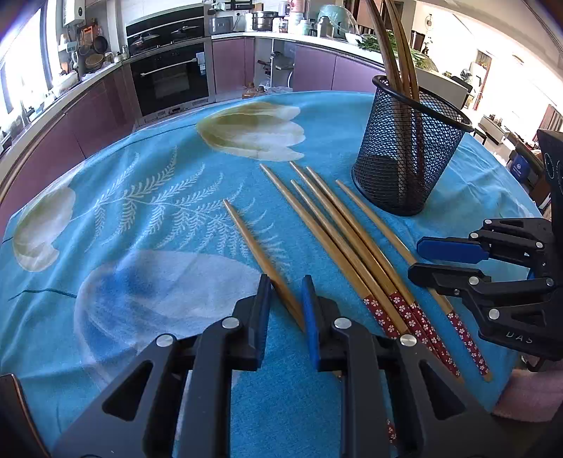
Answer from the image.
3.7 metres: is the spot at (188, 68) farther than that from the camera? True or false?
False.
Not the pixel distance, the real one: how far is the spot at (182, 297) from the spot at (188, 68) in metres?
2.303
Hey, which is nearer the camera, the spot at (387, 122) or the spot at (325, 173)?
spot at (387, 122)
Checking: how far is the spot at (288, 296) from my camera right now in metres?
0.124
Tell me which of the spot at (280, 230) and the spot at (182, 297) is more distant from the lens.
spot at (280, 230)
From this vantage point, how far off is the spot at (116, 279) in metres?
0.117
